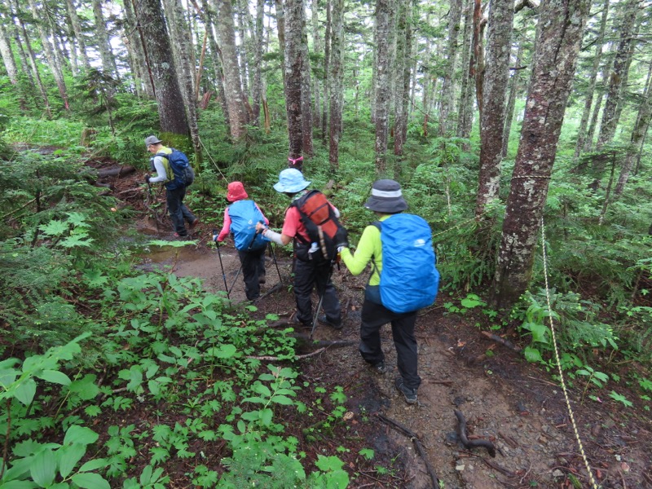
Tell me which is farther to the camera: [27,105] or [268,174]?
[27,105]

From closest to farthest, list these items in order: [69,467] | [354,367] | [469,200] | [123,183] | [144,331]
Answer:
[69,467], [144,331], [354,367], [469,200], [123,183]

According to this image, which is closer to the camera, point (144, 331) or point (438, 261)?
point (144, 331)

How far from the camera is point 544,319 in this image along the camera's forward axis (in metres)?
4.26

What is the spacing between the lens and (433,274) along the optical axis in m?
3.37

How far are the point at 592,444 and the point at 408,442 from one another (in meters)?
1.81

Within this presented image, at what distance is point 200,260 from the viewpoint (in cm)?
762

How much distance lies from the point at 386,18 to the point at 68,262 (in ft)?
37.5

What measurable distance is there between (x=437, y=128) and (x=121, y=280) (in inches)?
1211

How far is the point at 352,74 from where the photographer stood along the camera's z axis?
4381 centimetres

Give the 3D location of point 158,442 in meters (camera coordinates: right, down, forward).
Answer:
(-1.36, 1.61, 2.62)

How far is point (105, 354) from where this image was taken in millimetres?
2877

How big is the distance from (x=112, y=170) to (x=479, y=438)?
39.8 ft

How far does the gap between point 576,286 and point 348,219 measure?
479 cm

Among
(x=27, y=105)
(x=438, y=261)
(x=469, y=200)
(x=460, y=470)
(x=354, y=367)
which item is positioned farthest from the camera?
(x=27, y=105)

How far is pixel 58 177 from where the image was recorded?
354 centimetres

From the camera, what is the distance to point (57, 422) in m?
2.46

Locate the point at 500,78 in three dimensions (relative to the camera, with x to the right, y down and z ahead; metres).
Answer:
(3.54, -3.36, 6.52)

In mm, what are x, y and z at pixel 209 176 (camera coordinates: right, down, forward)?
(-3597, -2108, 9977)

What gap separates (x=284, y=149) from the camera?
11.9 metres

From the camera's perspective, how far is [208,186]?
33.0 ft

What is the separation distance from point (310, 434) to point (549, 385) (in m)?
2.91

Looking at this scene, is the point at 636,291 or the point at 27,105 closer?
the point at 636,291
